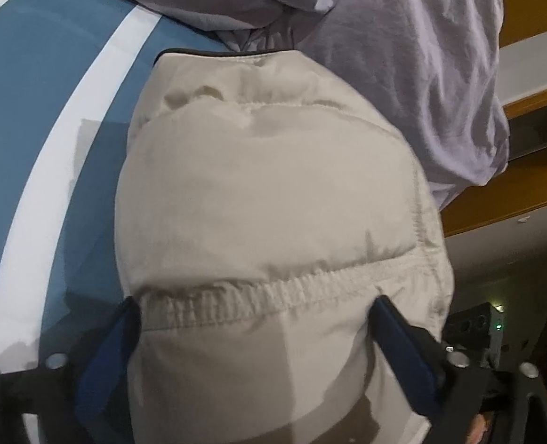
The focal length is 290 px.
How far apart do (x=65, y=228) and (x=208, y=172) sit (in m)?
0.09

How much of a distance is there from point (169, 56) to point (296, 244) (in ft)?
0.39

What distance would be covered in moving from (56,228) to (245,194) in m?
0.11

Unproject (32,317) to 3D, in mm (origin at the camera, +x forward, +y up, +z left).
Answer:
(101, -48, 119)

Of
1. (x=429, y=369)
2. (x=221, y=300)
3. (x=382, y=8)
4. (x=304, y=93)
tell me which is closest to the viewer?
(x=429, y=369)

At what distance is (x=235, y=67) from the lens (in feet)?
0.42

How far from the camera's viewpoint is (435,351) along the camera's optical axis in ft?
0.25

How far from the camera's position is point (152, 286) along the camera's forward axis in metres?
0.09

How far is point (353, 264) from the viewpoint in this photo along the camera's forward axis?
0.368 feet

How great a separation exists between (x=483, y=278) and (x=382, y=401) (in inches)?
157.79

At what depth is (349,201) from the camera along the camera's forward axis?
0.12 m

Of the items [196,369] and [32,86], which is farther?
[32,86]

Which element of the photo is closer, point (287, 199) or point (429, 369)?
point (429, 369)

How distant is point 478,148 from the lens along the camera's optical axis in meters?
0.47

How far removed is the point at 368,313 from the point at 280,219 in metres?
0.05

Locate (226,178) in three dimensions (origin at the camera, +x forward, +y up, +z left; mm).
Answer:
(103, 16, 17)

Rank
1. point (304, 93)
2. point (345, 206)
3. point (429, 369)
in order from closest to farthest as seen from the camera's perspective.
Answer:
point (429, 369) → point (345, 206) → point (304, 93)

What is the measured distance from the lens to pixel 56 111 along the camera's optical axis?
0.13 m

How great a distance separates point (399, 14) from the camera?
226 mm

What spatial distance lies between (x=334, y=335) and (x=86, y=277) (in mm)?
127

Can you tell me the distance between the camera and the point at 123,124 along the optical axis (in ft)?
0.55

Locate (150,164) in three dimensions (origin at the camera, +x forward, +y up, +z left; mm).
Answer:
(110, 24, 50)
